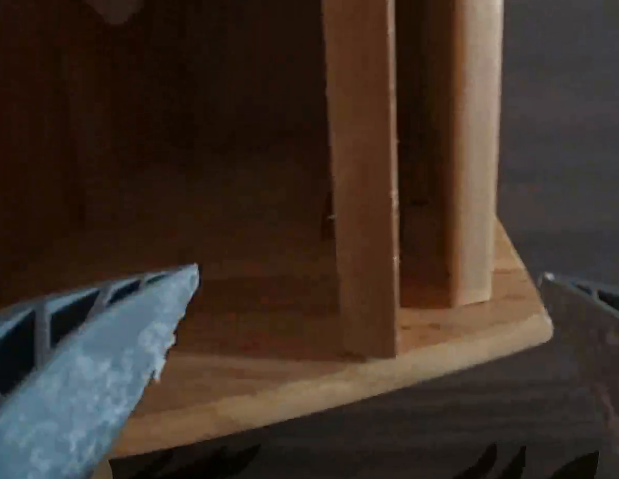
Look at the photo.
Under 10 centimetres from the camera, the spot at (x=98, y=274)? True or false? false
What is the depth value of the spot at (x=267, y=1)? Report lengths in centimetres. Answer in a sentence. Seen from the camera, the spot at (x=267, y=1) lies at a depth of 39.3 centimetres.
What's the front-to-back distance from the spot at (x=303, y=350) to the spot at (x=444, y=428), relative to the camera? Report lengths in centimetres. Answer in a sentence. The spot at (x=444, y=428) is more remote from the camera than the spot at (x=303, y=350) by 108.5 centimetres.
In three-dimensional space, how far apart are the spot at (x=444, y=428) and the spot at (x=303, y=350)? Report lengths in centimetres. Answer in a sentence. The distance from the spot at (x=444, y=428) to the spot at (x=303, y=350) is 121.0 centimetres.
Estimate depth: the spot at (x=67, y=5). Report lengths in centimetres. Answer in a sentence. The z-distance from the camera to the spot at (x=67, y=5) is 25.8 centimetres.
